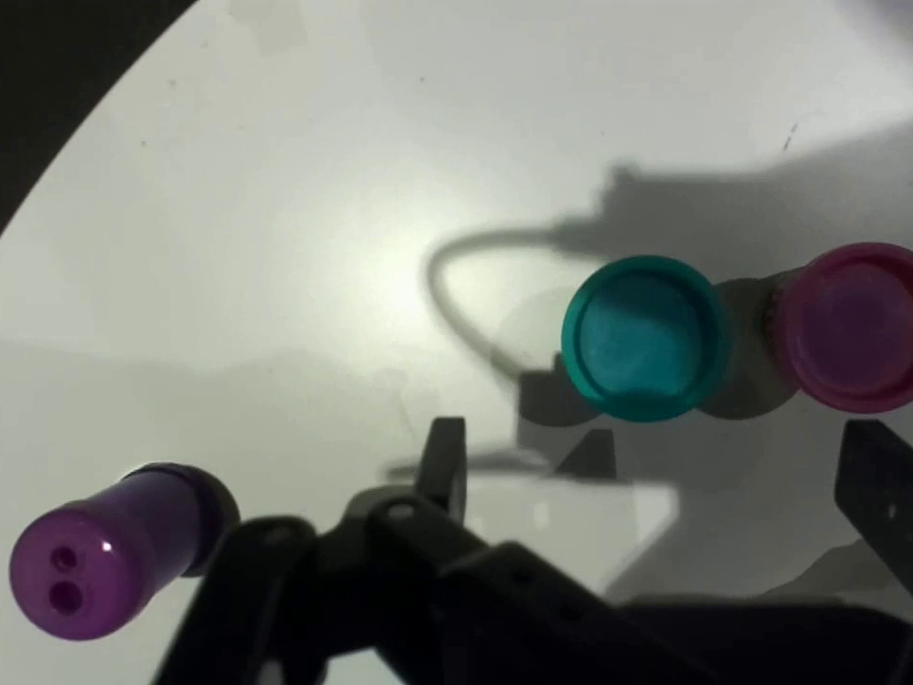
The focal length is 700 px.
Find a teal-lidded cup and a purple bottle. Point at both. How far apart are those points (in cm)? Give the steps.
Teal-lidded cup: at (647, 338), depth ≈ 21.5 cm
Purple bottle: at (98, 560), depth ≈ 22.7 cm
Difference in the image plane ≈ 19.0 cm
Depth difference = 22.7 − 21.5 = 1.2 cm
Total distance = √(difference in the image plane² + depth difference²) = √(19.0² + 1.2²) = 19.0 cm
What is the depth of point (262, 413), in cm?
28.0
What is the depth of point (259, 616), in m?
0.090
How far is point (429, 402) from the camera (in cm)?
27.5
